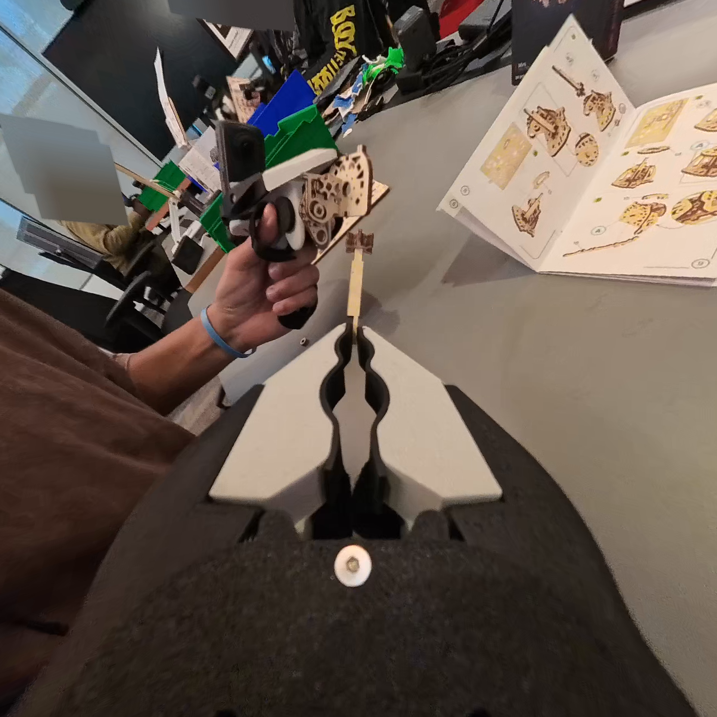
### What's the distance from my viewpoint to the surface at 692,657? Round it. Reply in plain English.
Somewhere near 11 cm.

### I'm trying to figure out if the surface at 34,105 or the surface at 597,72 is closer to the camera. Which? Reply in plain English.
The closer one is the surface at 597,72.

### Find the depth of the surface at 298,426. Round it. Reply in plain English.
About 8 cm.

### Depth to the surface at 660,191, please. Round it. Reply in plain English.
It's roughly 20 cm from the lens.

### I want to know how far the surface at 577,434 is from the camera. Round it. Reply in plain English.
Maybe 16 cm.

